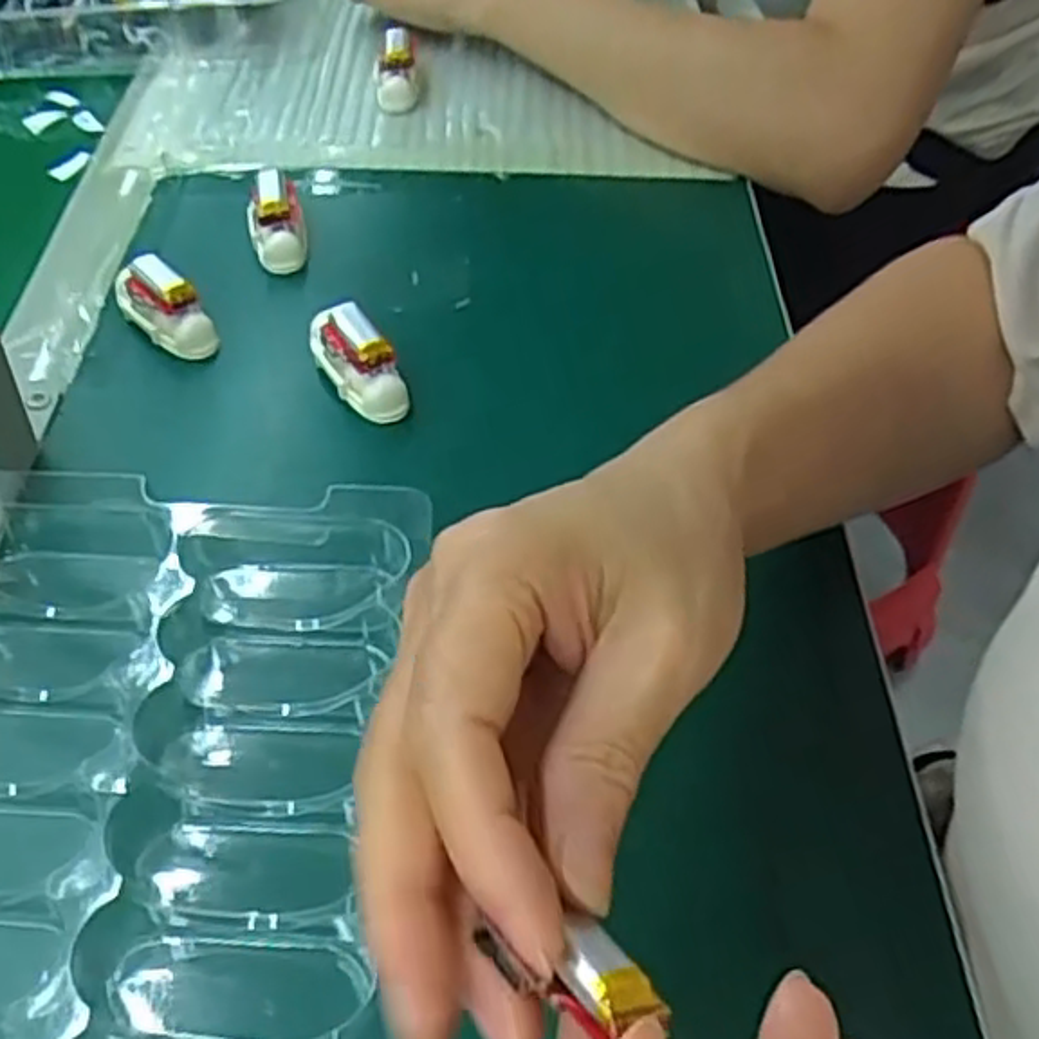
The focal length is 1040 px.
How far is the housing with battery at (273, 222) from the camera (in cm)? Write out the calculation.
Endpoints: (263, 168), (285, 277)
Physical size: about 5.2 cm
Size in the image = sqrt((285 - 263)^2 + (277 - 168)^2) = 111 px
Distance from the camera = focal length * physical size / size in the image = 1040 * 5.2 / 111 = 48.7 cm
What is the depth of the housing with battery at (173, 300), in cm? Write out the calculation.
Endpoints: (122, 268), (216, 354)
Physical size: about 5.4 cm
Size in the image = sqrt((216 - 122)^2 + (354 - 268)^2) = 127 px
Distance from the camera = focal length * physical size / size in the image = 1040 * 5.4 / 127 = 44.2 cm
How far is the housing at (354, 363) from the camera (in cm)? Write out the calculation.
Endpoints: (323, 309), (400, 422)
Physical size: about 5.4 cm
Size in the image = sqrt((400 - 323)^2 + (422 - 309)^2) = 137 px
Distance from the camera = focal length * physical size / size in the image = 1040 * 5.4 / 137 = 41.0 cm
